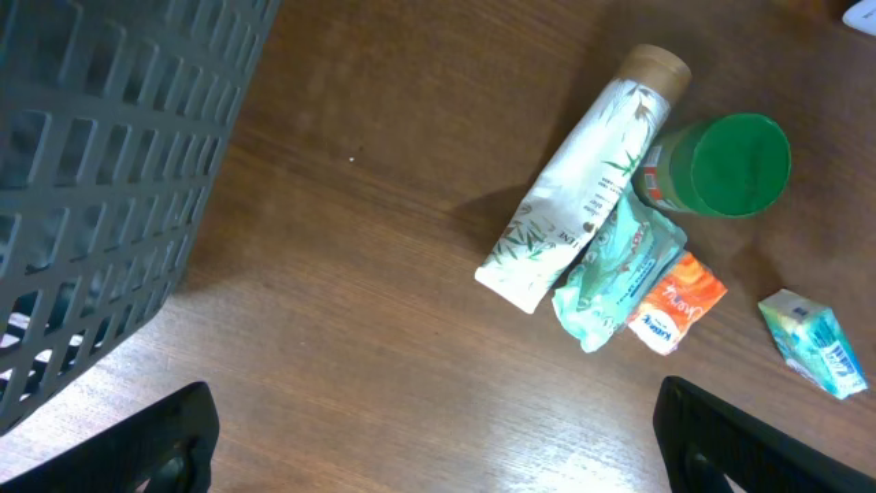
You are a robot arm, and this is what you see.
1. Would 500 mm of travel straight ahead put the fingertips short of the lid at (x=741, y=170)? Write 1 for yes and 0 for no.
0
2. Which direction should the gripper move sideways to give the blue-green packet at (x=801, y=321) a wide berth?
left
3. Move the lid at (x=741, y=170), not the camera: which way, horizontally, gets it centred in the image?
left
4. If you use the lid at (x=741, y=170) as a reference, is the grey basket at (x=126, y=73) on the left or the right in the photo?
left
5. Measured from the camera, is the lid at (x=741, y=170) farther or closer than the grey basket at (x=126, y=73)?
farther
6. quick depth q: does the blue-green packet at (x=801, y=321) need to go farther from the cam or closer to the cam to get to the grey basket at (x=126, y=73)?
closer
